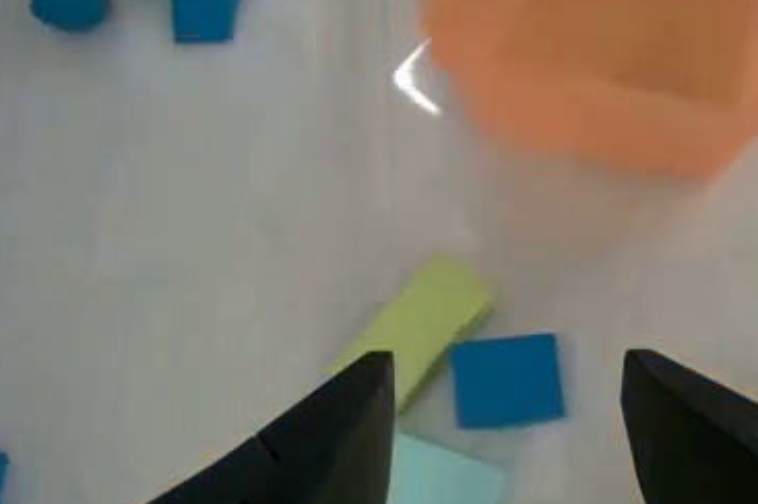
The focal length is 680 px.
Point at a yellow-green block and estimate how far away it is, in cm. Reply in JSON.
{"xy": [434, 315], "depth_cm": 25.1}
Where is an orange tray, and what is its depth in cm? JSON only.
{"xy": [622, 17], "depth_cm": 29.5}
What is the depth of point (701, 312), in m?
0.255
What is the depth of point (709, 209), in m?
0.267
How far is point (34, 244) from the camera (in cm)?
30.8
